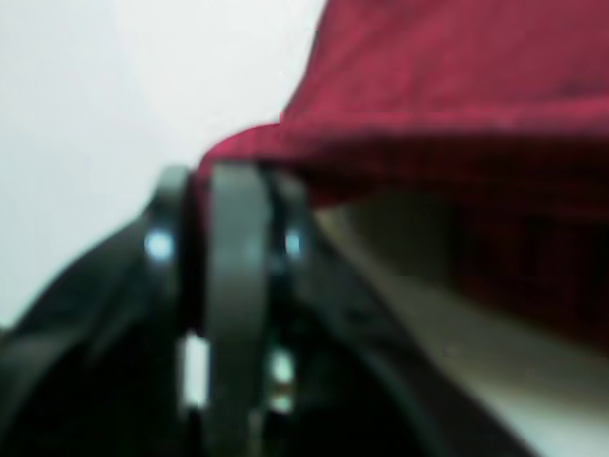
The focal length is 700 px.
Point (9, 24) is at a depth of 9 in.
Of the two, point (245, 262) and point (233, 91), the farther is point (233, 91).
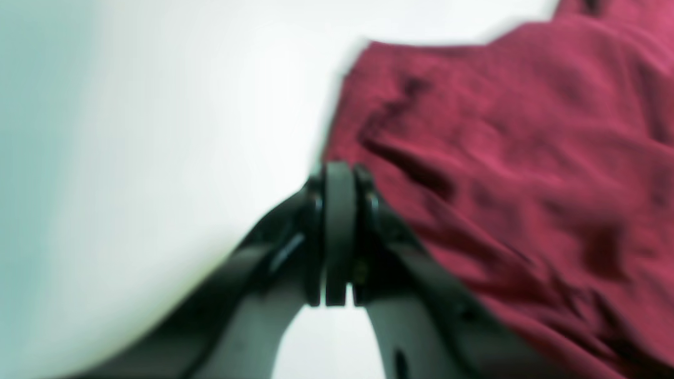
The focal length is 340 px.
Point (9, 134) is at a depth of 5 in.
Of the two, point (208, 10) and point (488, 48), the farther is point (488, 48).
